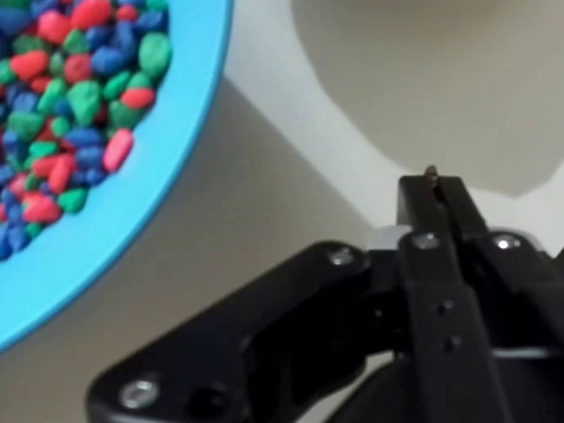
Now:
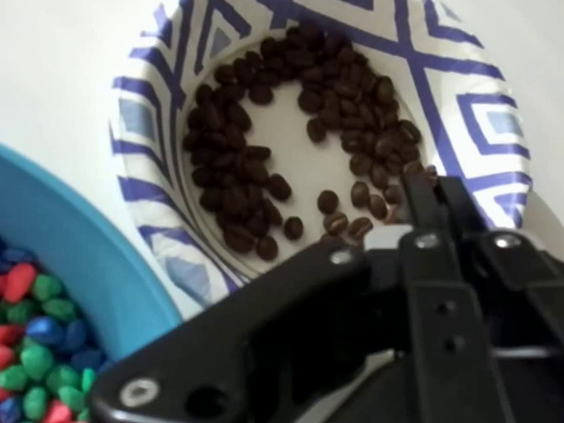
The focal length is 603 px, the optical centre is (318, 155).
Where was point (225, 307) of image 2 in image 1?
on the gripper
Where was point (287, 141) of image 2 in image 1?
out of view
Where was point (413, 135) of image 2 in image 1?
out of view
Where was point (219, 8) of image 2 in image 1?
out of view
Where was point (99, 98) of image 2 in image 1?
out of view
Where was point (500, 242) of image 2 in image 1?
on the gripper
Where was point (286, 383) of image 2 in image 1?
on the gripper
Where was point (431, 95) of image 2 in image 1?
out of view
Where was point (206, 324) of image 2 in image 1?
on the gripper
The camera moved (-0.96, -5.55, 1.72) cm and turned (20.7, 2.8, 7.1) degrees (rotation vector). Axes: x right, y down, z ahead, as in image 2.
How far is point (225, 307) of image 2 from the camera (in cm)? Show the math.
In image 1: it moves with the camera, so can't triangulate
Estimated depth ≈ 10.4 cm
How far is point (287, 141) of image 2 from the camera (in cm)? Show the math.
In image 1: out of view, so can't triangulate
Estimated depth ≈ 22.5 cm
